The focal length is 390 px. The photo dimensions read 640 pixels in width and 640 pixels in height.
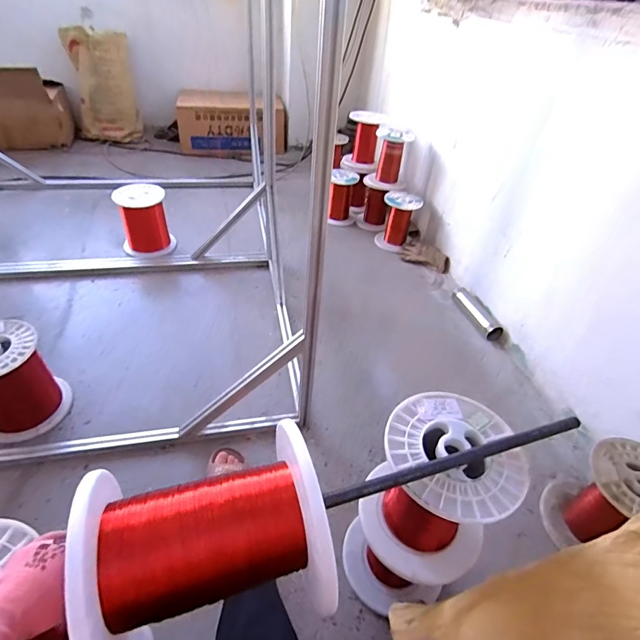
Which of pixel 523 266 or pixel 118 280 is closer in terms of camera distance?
pixel 523 266

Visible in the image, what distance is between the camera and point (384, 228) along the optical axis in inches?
75.20

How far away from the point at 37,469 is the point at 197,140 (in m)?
2.11

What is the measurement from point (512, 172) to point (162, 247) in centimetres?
135.2

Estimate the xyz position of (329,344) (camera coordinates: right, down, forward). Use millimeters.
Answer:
(30, 80, 1296)

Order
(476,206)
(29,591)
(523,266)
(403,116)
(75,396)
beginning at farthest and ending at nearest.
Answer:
(403,116), (476,206), (523,266), (75,396), (29,591)

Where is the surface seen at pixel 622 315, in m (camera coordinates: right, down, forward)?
(0.738, -0.011, 0.963)

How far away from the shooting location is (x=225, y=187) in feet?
6.34

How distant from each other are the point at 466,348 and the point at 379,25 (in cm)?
183.6

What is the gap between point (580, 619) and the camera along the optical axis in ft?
1.55

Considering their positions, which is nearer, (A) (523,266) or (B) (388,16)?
(A) (523,266)

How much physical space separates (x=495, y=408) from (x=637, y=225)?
1.862 feet

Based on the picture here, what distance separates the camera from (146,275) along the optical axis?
1.56 meters

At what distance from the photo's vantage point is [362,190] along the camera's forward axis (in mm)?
2011

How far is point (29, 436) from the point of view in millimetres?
1006

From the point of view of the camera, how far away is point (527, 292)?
126.2 cm

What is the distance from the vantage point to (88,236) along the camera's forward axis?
5.508 ft

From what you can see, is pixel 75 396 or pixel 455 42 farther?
pixel 455 42

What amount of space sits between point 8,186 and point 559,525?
8.363ft

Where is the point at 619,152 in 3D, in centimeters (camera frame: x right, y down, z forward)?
(72.0, -40.3, 95.0)

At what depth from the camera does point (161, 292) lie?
4.919ft

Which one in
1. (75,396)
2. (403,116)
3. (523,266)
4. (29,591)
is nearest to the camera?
(29,591)

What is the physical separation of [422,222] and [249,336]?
1.00 m
